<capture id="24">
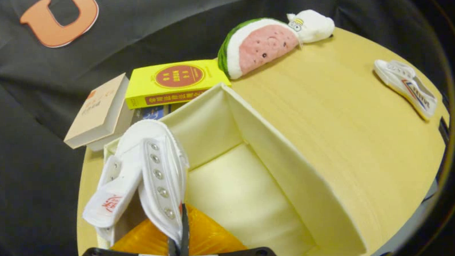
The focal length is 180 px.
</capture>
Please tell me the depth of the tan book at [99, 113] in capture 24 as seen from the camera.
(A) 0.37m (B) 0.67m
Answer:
A
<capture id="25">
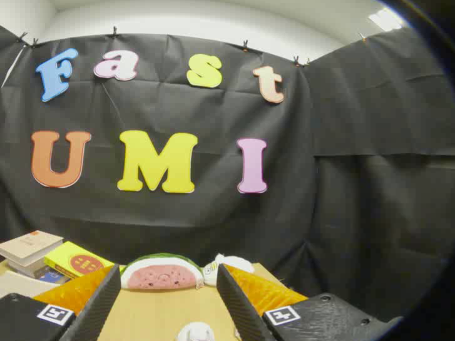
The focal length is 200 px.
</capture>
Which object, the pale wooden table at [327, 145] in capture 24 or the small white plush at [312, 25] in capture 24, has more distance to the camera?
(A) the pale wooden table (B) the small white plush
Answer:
B
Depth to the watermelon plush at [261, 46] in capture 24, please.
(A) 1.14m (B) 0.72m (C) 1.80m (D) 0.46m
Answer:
D
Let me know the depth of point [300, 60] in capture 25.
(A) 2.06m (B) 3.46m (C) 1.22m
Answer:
C
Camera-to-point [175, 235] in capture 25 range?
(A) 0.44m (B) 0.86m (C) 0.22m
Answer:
B
